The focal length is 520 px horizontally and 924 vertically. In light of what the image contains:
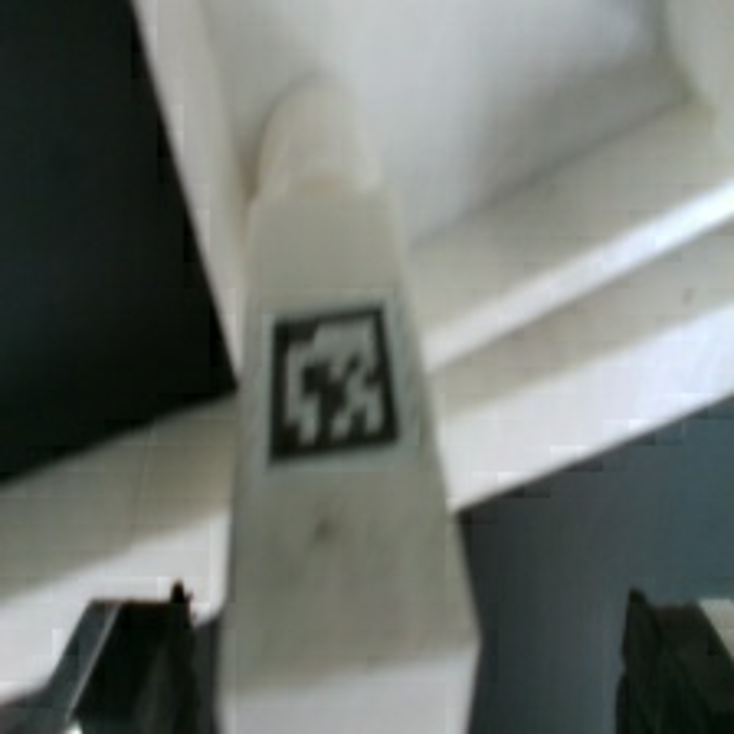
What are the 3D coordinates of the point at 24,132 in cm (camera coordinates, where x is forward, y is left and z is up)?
(13.1, 8.8, 3.3)

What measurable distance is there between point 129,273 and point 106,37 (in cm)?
3.8

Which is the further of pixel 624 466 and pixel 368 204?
pixel 624 466

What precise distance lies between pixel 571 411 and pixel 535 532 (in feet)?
0.227

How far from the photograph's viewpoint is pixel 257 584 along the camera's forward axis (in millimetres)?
70

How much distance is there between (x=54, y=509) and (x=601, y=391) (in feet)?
0.537

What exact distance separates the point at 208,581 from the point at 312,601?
0.094 meters

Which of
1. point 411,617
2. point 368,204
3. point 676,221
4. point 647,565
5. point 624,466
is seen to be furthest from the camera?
point 647,565

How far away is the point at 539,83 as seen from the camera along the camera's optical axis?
0.147 meters

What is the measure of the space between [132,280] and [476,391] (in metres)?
0.100

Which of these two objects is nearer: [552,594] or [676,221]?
[676,221]

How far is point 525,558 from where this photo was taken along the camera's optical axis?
0.715ft

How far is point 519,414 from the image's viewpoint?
15.0 centimetres

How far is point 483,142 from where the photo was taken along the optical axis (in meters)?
0.151

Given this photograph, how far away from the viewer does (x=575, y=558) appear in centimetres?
22.3

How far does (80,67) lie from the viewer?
0.128 metres

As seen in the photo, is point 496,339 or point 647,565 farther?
point 647,565

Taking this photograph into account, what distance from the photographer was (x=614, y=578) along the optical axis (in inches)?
9.15

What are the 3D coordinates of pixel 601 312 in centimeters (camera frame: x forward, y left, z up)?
(14.7, -6.5, 0.8)

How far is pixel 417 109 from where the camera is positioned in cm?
14.4

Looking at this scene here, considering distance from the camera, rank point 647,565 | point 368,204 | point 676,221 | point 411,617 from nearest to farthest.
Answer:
point 411,617 → point 368,204 → point 676,221 → point 647,565

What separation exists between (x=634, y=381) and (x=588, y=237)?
0.028 m

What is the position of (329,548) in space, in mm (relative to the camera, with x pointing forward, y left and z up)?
(72, 6, -15)
